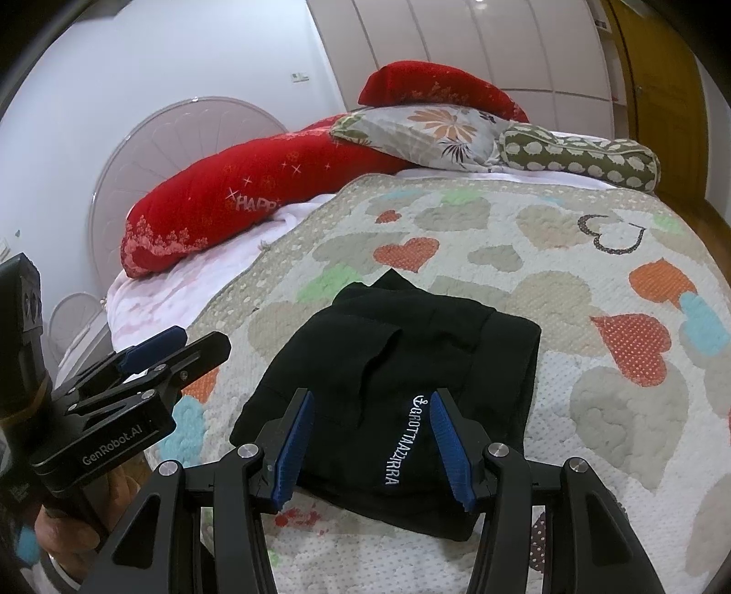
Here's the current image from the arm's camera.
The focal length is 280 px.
Judging by eye, the heart-patterned quilt at <594, 283> is 230 millimetres from the camera.
Out of pixel <277, 205> and pixel <530, 240>, closest to the camera is pixel <530, 240>.
Comparing how far pixel <235, 221> and pixel <404, 505> are from the camera, the farther is pixel <235, 221>.
